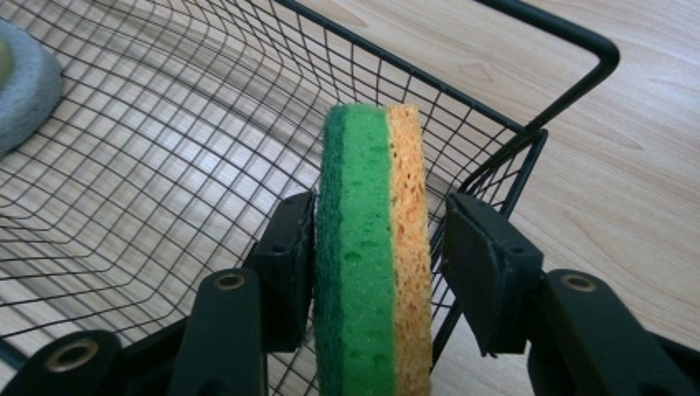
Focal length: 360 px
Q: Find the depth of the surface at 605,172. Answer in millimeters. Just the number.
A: 198
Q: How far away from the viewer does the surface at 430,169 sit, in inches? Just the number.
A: 7.5
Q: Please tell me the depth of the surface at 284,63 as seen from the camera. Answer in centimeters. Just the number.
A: 21.5
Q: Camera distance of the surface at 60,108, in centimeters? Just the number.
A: 20.7
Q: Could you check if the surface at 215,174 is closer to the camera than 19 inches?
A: yes
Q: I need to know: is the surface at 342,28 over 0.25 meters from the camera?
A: no
